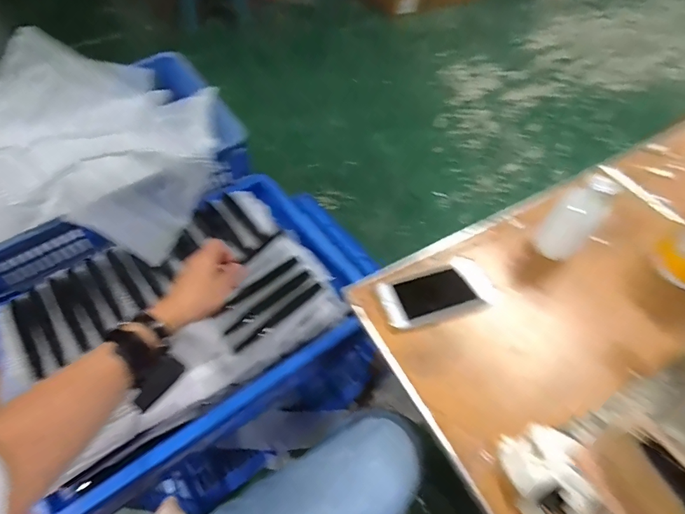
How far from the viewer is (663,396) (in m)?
0.522

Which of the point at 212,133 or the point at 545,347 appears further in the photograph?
the point at 212,133

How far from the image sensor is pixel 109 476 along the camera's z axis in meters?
0.552

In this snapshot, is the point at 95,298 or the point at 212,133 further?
the point at 212,133

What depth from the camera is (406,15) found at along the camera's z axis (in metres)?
2.576

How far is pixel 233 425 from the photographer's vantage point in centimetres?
70.8

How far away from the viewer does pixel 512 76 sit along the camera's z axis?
2.209 meters

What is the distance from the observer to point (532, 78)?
2190 mm

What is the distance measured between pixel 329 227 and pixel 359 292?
1.341ft

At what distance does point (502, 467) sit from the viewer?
509 millimetres

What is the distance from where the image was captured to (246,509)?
0.502 meters

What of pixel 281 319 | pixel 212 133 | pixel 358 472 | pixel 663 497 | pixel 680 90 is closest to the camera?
pixel 663 497

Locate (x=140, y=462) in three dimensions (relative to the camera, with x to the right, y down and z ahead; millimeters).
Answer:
(-292, 296, 565)

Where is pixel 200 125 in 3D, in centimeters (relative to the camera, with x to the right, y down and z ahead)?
(-36.6, -33.9, 102.1)

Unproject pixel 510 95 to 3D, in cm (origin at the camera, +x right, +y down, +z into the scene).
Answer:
(80.8, -78.8, 211.2)

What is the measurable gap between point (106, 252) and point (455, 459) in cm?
66.1

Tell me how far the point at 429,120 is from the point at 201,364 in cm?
163.3

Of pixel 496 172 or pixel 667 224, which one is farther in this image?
pixel 496 172

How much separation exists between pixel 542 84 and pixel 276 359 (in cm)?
207.3

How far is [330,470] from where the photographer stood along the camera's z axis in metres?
0.520

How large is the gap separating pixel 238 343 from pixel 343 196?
1139 mm

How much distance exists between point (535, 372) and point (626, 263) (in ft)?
0.800

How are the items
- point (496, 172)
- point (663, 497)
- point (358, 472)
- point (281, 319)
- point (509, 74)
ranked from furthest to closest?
point (509, 74)
point (496, 172)
point (281, 319)
point (358, 472)
point (663, 497)
